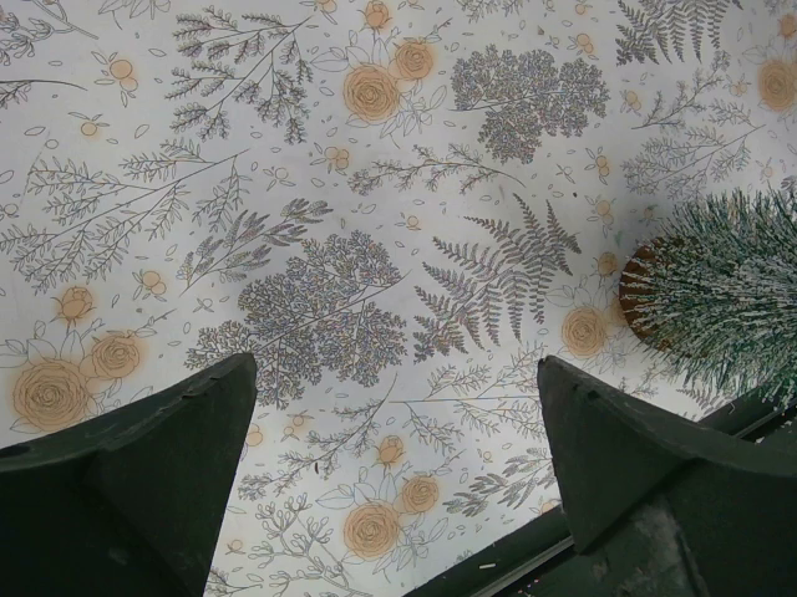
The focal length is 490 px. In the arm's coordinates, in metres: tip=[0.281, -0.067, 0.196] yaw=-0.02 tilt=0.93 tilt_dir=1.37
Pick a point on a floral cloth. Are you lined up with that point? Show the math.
Floral cloth: at (394, 199)
Where the gripper would land if it went straight down: (331, 341)
Gap right in the picture ≈ 0.042 m
Gap up in the picture ≈ 0.099 m
Picture right, in the arm's axes = (cos(yaw), sin(yaw)) = (cos(-0.02), sin(-0.02)) = (1.000, -0.020)
Picture up, in the arm's axes = (-sin(yaw), cos(yaw)) = (0.020, 1.000)
Move = gap right · picture right + gap up · picture up = 0.042 · (1.000, -0.020) + 0.099 · (0.020, 1.000) = (0.044, 0.098) m
Target = tip + move = (0.281, -0.067) + (0.044, 0.098) = (0.325, 0.031) m
Length of the move = √(0.044² + 0.098²) = 0.107 m
Lined up (within 0.02 m)? 0.107 ≥ 0.02, so no
